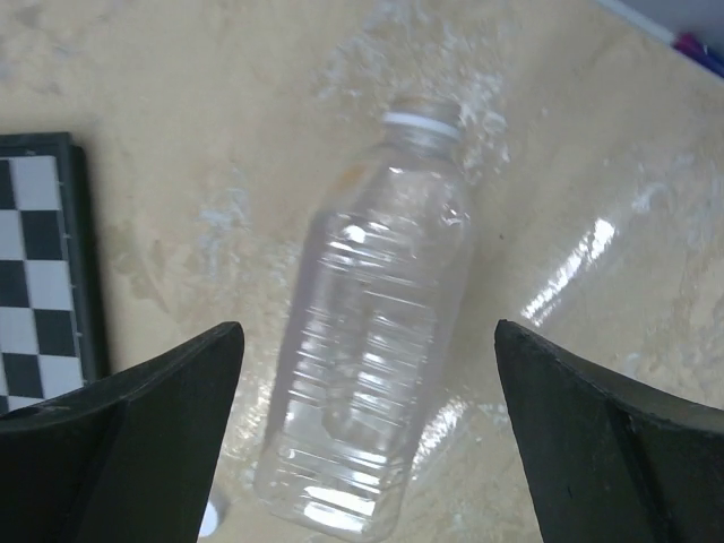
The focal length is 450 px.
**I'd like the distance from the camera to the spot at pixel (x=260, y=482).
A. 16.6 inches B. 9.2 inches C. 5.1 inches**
B. 9.2 inches

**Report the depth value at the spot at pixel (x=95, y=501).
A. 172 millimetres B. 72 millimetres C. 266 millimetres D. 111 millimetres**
B. 72 millimetres

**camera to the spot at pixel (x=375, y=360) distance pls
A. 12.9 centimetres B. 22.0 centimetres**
B. 22.0 centimetres

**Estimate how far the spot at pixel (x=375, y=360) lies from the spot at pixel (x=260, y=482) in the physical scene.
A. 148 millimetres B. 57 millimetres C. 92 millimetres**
C. 92 millimetres

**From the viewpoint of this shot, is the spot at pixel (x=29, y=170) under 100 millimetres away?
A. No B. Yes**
A. No

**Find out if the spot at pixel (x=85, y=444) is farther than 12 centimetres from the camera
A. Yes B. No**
B. No

